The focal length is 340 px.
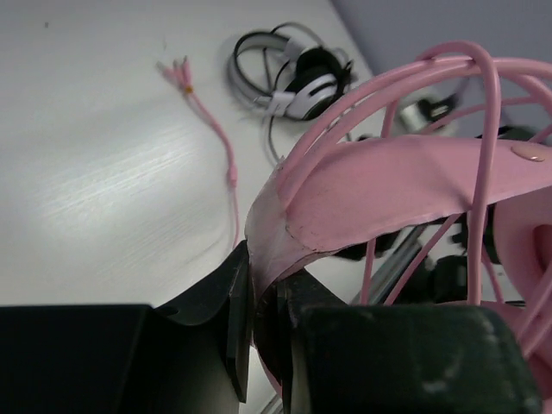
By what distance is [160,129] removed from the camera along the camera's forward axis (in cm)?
46.8

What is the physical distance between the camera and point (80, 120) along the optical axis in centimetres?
41.4

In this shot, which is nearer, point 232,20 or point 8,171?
point 8,171

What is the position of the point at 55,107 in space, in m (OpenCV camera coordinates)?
(-0.269, -0.126, 0.402)

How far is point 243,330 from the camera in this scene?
0.340 ft

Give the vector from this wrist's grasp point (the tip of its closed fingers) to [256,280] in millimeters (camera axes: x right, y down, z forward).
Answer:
(-1, 6, -41)

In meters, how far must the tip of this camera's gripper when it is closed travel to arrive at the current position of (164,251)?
0.317

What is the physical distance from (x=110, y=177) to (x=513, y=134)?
42.4cm

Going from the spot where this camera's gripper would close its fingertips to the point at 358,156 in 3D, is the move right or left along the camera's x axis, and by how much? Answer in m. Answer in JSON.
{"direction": "right", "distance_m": 0.034}

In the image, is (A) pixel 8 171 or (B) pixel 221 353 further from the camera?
(A) pixel 8 171

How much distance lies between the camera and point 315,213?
0.350 feet

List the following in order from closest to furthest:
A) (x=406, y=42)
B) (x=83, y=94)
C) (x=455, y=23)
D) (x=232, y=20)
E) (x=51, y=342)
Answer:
(x=51, y=342), (x=83, y=94), (x=232, y=20), (x=455, y=23), (x=406, y=42)

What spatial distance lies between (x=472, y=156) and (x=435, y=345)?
0.339 ft

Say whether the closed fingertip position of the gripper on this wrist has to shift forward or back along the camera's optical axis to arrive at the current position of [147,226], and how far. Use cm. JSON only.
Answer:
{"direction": "forward", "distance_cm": 27.8}

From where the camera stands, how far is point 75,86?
42.0 cm

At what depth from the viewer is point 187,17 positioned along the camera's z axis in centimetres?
53.9

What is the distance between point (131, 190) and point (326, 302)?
403mm

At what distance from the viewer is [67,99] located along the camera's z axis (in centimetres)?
41.1

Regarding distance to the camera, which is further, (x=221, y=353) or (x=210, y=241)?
(x=210, y=241)

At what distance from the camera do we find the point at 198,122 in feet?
1.651

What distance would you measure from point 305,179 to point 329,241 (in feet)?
0.084

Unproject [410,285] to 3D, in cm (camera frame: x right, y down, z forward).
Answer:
(24.3, 13.7, 62.0)

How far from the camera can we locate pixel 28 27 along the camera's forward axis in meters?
0.409

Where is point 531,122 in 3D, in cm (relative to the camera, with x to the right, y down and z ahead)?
(48.2, -17.1, 63.6)

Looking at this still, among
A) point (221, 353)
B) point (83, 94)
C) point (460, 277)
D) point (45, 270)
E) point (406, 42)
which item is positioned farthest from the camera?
point (406, 42)

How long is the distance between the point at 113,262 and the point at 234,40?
41.9 centimetres

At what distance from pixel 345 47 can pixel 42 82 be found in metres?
0.597
